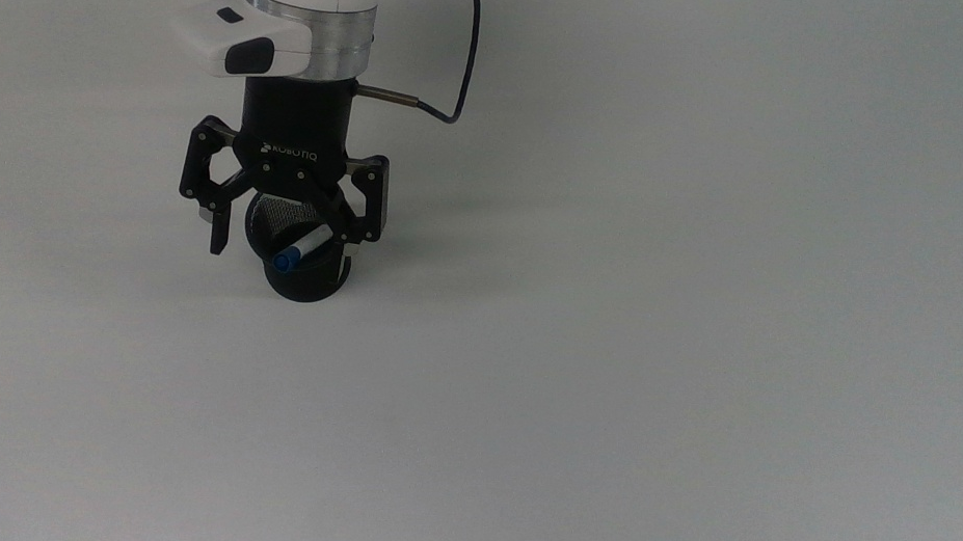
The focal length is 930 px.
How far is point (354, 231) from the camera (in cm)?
68.1
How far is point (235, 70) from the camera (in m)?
0.57
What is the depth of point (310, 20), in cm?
58.0
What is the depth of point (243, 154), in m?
0.66
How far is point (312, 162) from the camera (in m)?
0.66
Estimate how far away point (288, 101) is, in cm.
61.2
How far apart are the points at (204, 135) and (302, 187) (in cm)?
7.9
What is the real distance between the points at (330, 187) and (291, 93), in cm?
8.5
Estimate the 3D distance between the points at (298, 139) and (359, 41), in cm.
7.9
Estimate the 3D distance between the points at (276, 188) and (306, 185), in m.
0.03
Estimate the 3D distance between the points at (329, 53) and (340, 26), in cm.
1.9
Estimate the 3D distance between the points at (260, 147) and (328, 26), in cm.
11.8
